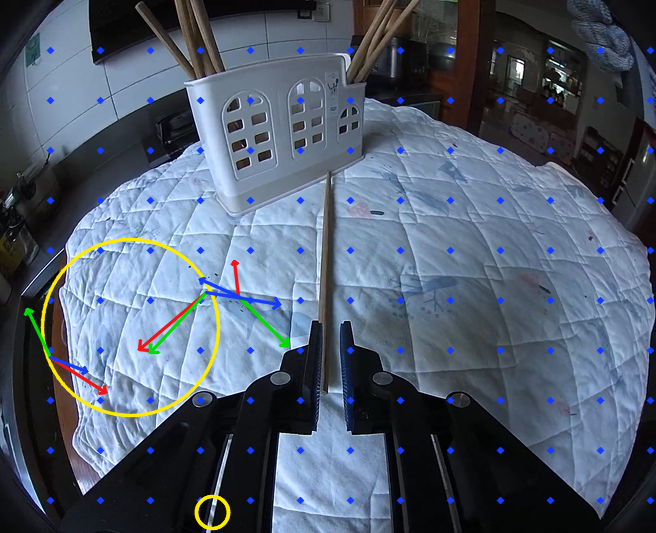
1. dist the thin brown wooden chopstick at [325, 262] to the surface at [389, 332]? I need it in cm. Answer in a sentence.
The estimated distance from the surface at [389, 332] to the thin brown wooden chopstick at [325, 262] is 7.3 centimetres.
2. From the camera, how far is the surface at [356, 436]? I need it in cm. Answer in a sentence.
The distance between the lens and the surface at [356, 436] is 11.6 centimetres.
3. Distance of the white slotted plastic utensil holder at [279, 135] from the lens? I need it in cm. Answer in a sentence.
Relative to the camera, the white slotted plastic utensil holder at [279, 135] sits at a depth of 21.4 centimetres.
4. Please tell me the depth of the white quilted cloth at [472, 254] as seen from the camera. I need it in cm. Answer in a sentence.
The distance between the lens and the white quilted cloth at [472, 254] is 19.9 centimetres.
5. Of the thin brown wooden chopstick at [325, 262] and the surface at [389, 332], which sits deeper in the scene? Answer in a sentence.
Of the thin brown wooden chopstick at [325, 262] and the surface at [389, 332], the camera is farther from the thin brown wooden chopstick at [325, 262].
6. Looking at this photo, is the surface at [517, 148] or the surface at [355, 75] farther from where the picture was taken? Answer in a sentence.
In terms of distance to the camera, between the surface at [517, 148] and the surface at [355, 75] the larger belongs to the surface at [517, 148].
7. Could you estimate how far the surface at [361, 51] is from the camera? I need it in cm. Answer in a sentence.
The z-distance from the camera to the surface at [361, 51] is 19.7 centimetres.
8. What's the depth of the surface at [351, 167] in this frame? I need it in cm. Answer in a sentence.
Relative to the camera, the surface at [351, 167] sits at a depth of 29.8 centimetres.
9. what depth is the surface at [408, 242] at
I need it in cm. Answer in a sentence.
From the viewpoint of this photo, the surface at [408, 242] is 21.0 centimetres away.
